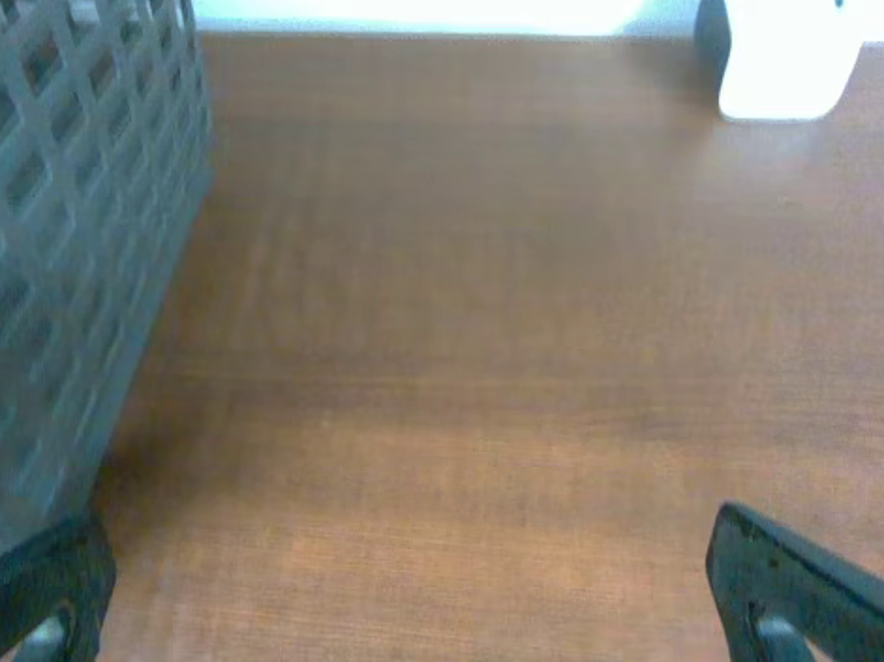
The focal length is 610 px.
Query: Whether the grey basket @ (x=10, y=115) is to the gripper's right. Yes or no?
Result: No
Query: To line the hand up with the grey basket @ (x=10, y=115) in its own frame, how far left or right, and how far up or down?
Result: 130mm left, 47mm up.
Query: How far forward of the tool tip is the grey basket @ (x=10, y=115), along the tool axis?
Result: 134mm forward.
